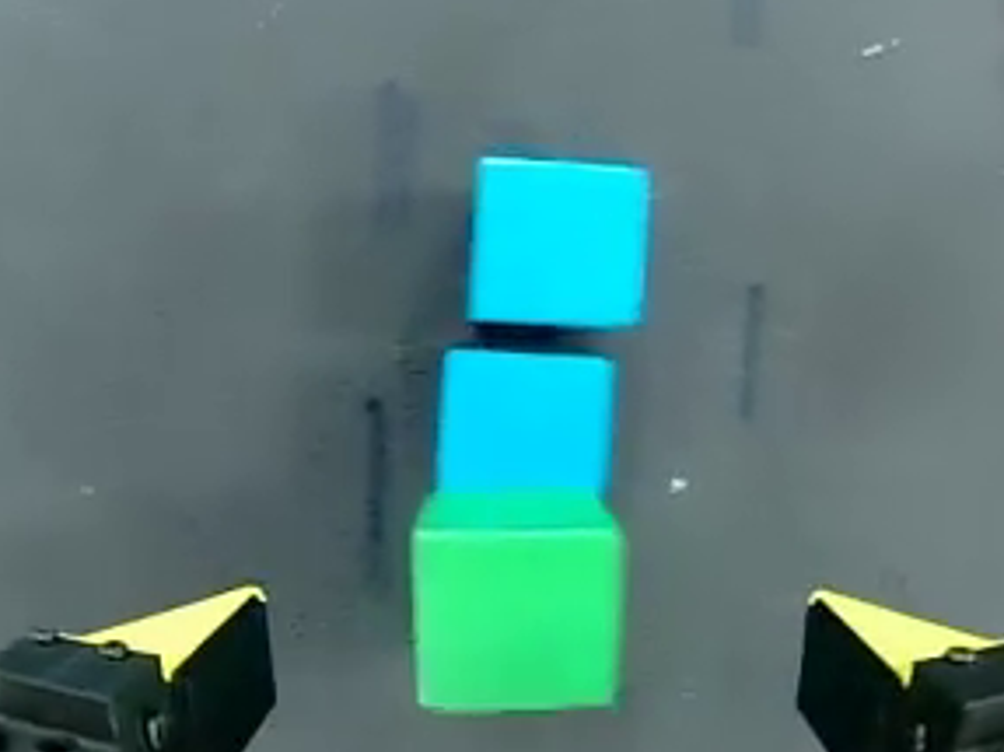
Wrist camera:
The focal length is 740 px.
Q: The blue cube located at (557, 239) from the green cube located at (519, 571), distance?
A: 2.3 inches
Q: How wide is the blue cube located at (557, 239), for grasping purposes?
A: 1.2 inches
Q: What is the distance between the camera and the green cube located at (519, 571)?
A: 4.1 inches
